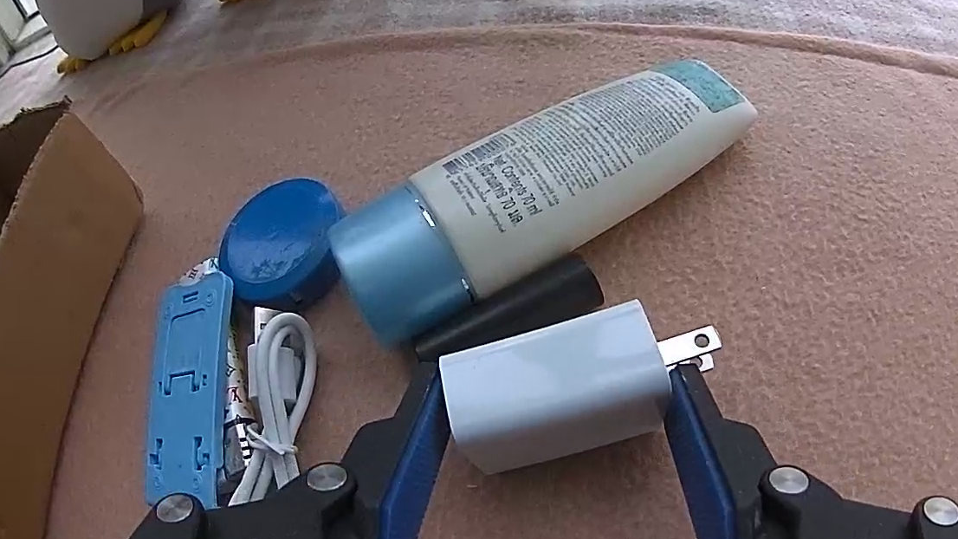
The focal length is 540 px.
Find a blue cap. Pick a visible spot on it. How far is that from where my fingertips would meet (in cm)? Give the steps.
Where the fingertips would meet: pixel (560, 386), depth ≈ 12.9 cm
Blue cap: pixel (402, 271), depth ≈ 13.4 cm
Ahead = object depth - fingertip depth = 13.4 - 12.9 = 0.5 cm
Right of the fingertips ≈ -4.1 cm
Down from the fingertips ≈ -2.8 cm
Distance = √(ahead² + right² + down²) = √(0.5² + (-4.1)² + (-2.8)²) = 5.0 cm
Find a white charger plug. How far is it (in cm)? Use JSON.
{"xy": [579, 385], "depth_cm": 10.5}
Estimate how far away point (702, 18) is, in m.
0.229
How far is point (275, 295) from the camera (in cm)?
14.9
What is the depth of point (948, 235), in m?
0.152
